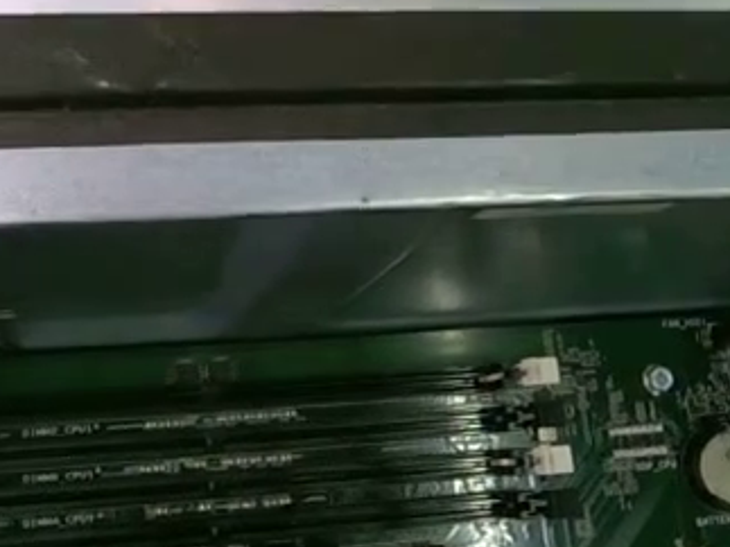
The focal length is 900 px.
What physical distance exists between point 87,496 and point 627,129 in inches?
6.38

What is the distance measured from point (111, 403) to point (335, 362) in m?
0.056

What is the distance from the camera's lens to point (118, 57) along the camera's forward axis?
0.074 m

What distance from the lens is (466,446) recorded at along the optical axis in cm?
22.8

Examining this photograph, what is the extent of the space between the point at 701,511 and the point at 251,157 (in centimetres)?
20.4

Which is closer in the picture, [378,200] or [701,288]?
[378,200]

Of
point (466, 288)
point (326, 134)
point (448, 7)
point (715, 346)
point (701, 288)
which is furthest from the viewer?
point (448, 7)

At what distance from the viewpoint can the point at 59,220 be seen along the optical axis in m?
0.072

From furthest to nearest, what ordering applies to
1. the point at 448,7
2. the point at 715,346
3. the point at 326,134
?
the point at 448,7
the point at 715,346
the point at 326,134

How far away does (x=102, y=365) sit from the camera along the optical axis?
211 mm

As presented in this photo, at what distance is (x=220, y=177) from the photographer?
0.076 meters

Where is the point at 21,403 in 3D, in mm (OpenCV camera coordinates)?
(-81, 31, 205)

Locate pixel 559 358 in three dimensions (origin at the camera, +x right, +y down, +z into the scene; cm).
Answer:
(5.0, 2.2, 24.3)

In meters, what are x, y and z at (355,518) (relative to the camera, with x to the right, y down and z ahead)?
(-0.003, 0.059, 0.219)

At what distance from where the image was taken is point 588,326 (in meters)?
0.246

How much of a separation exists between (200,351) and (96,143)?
147 mm

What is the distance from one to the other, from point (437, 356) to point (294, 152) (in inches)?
6.23

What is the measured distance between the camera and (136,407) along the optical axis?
0.694 ft

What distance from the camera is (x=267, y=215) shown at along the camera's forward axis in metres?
0.077

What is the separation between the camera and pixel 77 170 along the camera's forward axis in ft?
0.238

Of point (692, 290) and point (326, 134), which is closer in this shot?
point (326, 134)

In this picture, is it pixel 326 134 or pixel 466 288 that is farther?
pixel 466 288

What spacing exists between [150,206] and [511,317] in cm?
16.9
